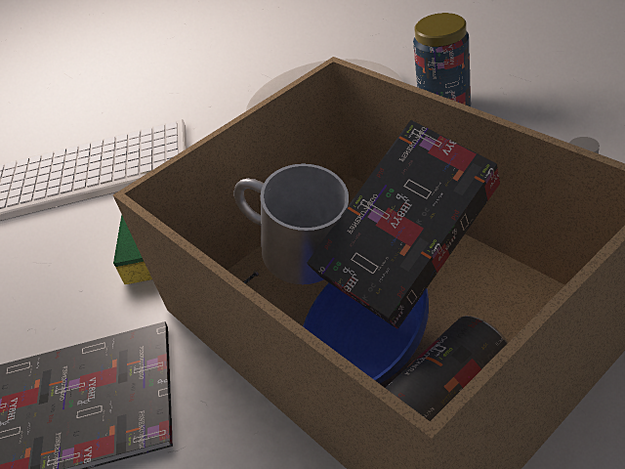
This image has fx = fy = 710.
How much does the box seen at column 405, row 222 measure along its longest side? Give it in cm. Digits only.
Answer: 16.6
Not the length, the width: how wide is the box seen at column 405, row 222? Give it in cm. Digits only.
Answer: 9.9
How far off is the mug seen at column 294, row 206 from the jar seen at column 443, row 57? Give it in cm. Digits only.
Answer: 32.1
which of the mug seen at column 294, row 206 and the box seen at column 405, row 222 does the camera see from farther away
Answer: mug
